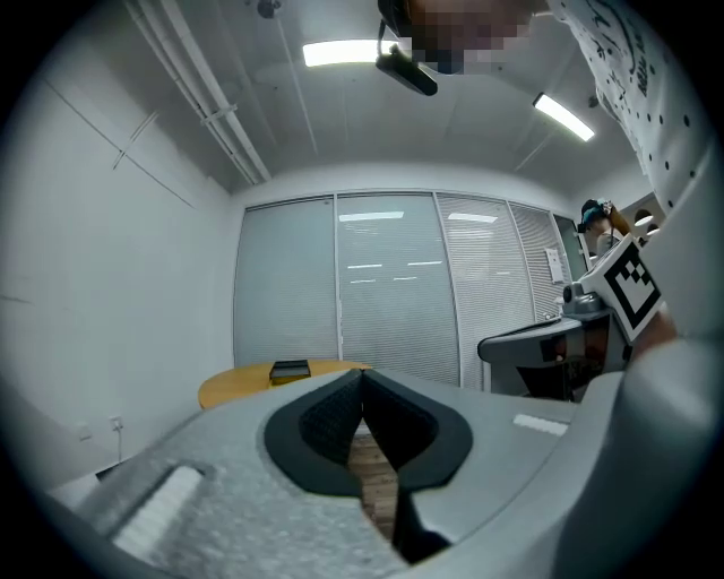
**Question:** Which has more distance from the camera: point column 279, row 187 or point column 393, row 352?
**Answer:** point column 279, row 187

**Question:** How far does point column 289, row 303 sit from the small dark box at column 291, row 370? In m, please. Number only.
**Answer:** 0.79

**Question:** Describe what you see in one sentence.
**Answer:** A fisheye view past dark gripper jaws shows a white-walled room with glass partitions with blinds, a yellow-orange table with a dark object on it, and people on the right, one of them close to the camera with a pixelated face.

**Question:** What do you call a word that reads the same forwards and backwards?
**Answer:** A word that reads the same in both directions is called a palindrome.

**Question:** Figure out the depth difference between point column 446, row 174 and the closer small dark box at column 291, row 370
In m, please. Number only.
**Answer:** 0.96

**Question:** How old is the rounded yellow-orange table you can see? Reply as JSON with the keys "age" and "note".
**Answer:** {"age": null, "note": "The table's age can't be told from a photo."}

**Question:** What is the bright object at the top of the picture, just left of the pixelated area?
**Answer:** A ceiling light

